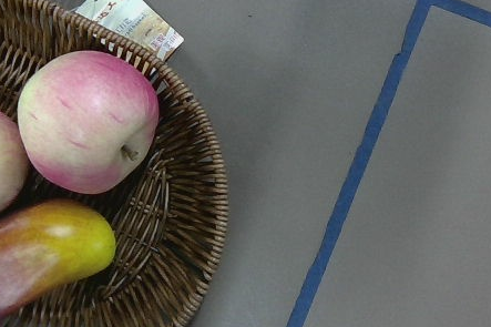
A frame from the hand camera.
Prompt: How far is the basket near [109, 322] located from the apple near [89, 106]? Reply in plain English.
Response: The distance from the basket near [109, 322] to the apple near [89, 106] is 149 millimetres.

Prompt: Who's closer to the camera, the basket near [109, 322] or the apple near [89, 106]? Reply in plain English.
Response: Comparing the basket near [109, 322] and the apple near [89, 106], the smaller distance from the camera belongs to the apple.

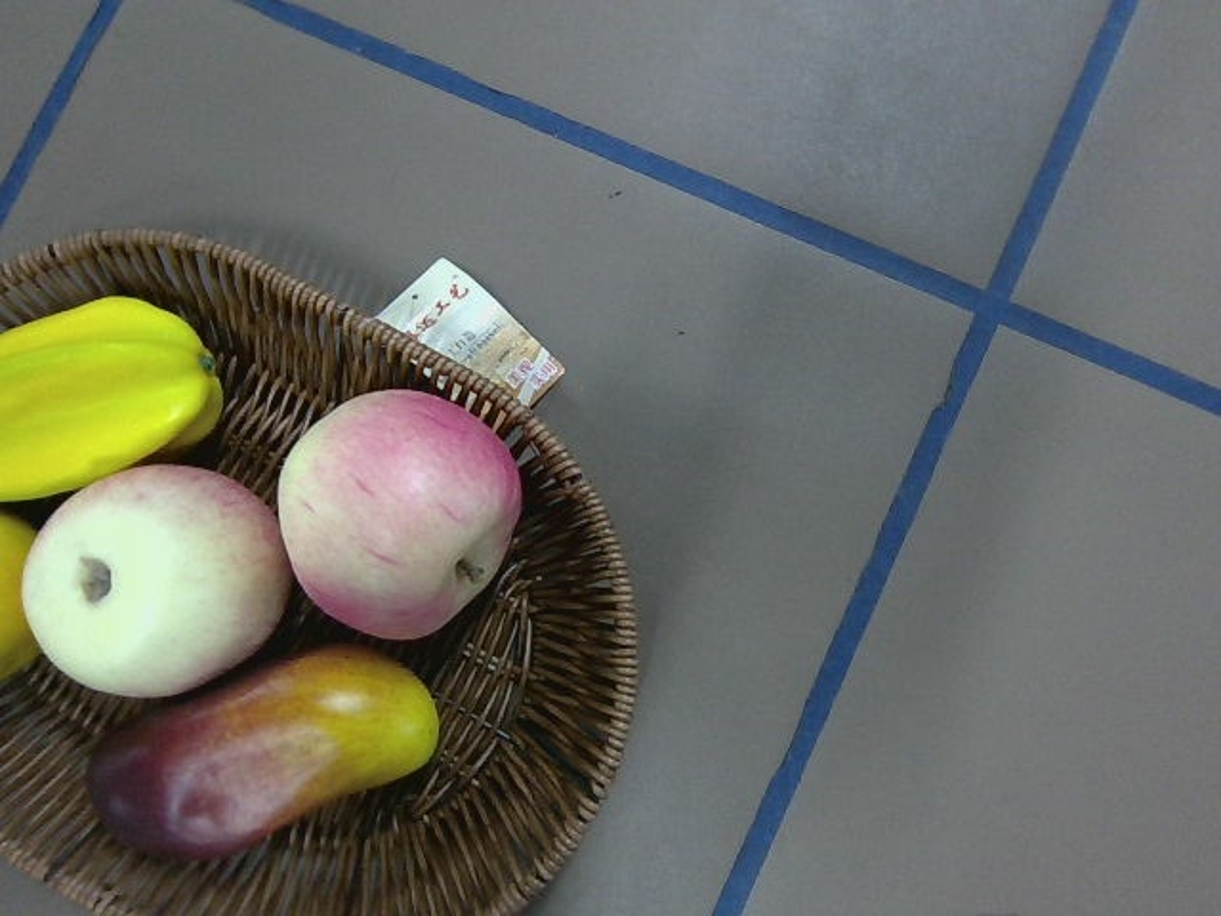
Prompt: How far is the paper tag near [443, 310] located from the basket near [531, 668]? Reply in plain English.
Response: The distance from the paper tag near [443, 310] to the basket near [531, 668] is 147 millimetres.

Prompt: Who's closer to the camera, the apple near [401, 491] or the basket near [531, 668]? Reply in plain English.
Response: Comparing the apple near [401, 491] and the basket near [531, 668], the smaller distance from the camera belongs to the apple.

